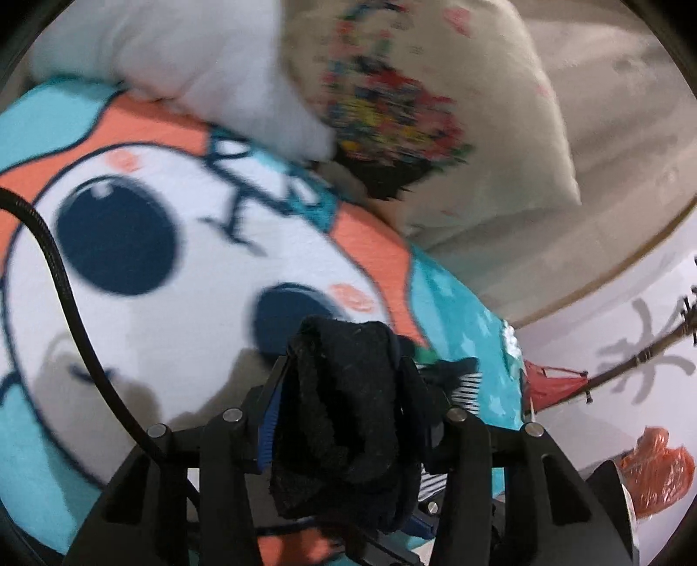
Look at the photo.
Locate the blanket with one point. Answer: (174, 270)
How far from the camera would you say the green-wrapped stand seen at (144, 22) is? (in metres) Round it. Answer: I can't find the green-wrapped stand in this picture.
The point at (336, 456) — depth? (in metres) Round it. Answer: 0.09 metres.
What is the depth value of the point at (345, 332)? (in metres) Round it. Answer: 0.12 metres.
